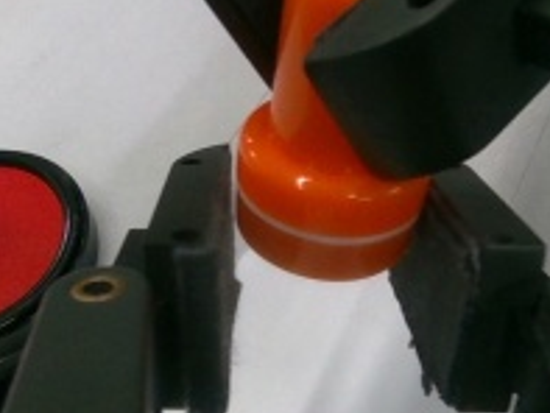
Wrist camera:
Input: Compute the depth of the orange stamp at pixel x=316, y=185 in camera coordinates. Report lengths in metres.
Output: ~0.075 metres
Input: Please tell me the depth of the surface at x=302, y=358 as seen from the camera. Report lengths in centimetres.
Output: ~16.5 centimetres
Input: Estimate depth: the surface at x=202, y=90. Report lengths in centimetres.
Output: ~22.6 centimetres
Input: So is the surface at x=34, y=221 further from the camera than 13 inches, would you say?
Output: Nope
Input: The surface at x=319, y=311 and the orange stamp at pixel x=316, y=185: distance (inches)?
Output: ~4.1 inches
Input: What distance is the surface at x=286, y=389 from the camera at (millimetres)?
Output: ~160 millimetres
